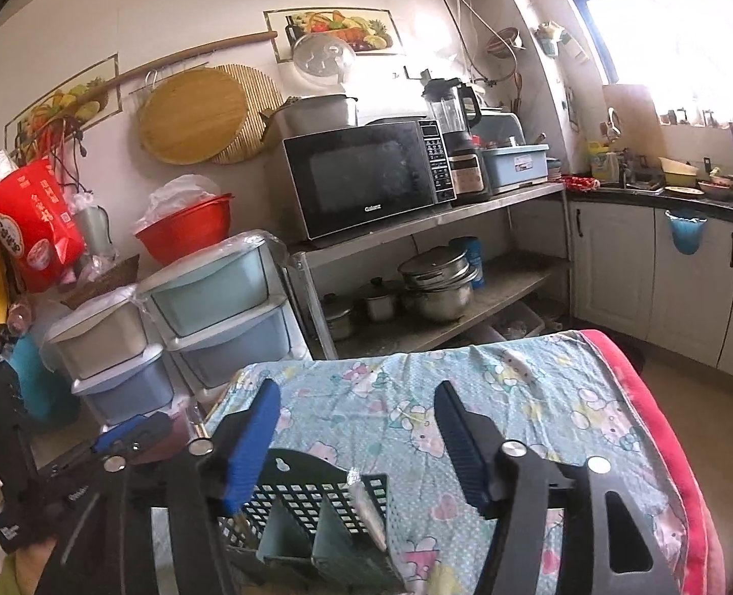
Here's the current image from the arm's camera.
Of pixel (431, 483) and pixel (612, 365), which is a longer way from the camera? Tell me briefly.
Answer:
Between pixel (431, 483) and pixel (612, 365), the one lying at greater depth is pixel (612, 365).
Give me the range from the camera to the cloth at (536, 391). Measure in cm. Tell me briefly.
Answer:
Looking through the camera, the cloth at (536, 391) is about 40.6 cm away.
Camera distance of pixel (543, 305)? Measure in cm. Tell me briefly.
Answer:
Looking through the camera, pixel (543, 305) is about 129.4 cm away.
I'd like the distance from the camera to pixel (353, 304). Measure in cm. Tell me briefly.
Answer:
Pixel (353, 304) has a depth from the camera of 106.6 cm.
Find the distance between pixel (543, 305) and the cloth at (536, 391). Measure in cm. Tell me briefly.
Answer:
A string stretched from pixel (543, 305) to the cloth at (536, 391) would measure 106.0 cm.
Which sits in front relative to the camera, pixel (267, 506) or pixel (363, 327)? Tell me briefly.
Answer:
Of the two, pixel (267, 506) and pixel (363, 327), the one nearest the camera is pixel (267, 506).
